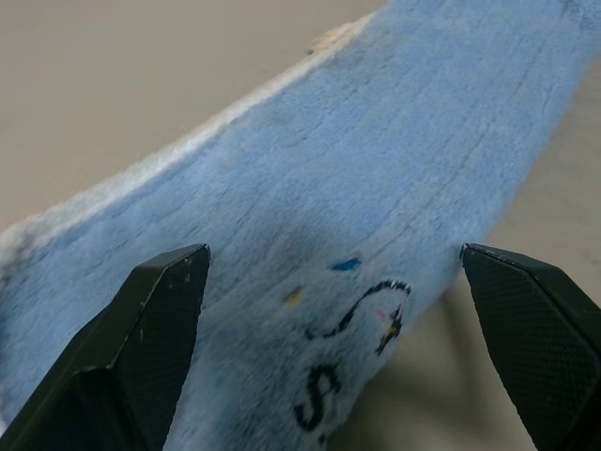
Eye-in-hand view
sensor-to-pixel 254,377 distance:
0.086m
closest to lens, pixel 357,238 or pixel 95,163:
pixel 357,238
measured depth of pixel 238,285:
0.102m
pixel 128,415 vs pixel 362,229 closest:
pixel 128,415
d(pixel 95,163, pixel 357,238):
0.109m
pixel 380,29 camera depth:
0.153m
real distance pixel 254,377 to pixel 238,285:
0.025m
